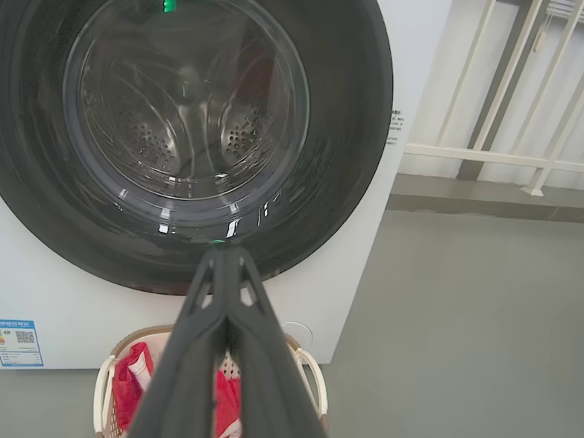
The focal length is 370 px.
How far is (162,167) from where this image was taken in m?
0.50

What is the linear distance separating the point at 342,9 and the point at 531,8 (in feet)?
5.02

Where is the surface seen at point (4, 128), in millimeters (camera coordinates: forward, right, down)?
(360, -318, -102)

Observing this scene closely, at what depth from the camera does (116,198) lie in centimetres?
47.8

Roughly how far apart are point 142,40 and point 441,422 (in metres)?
0.79

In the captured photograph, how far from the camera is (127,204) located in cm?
49.0

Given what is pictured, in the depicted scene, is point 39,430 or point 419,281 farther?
point 419,281

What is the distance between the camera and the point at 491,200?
1673mm

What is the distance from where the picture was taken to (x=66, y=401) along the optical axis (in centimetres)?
55.3

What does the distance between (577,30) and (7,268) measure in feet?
6.93

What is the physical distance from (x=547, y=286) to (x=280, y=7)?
48.69 inches

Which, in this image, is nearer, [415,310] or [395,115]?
[395,115]

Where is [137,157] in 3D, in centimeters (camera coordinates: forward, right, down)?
(48.6, -21.4, -8.7)

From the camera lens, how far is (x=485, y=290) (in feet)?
3.72

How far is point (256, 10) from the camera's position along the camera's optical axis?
0.41 m

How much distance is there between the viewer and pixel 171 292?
51.1 cm

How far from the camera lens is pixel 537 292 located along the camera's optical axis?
1.18 metres

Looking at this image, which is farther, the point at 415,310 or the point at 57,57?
the point at 415,310

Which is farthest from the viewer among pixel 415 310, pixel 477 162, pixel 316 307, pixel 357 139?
pixel 477 162

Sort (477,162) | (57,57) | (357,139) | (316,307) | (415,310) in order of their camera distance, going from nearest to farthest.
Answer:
(57,57), (357,139), (316,307), (415,310), (477,162)

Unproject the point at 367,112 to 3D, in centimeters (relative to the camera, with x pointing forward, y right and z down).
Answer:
(45.7, 9.2, -12.9)

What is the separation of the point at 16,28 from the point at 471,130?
6.111 ft

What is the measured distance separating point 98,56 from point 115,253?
0.823 feet
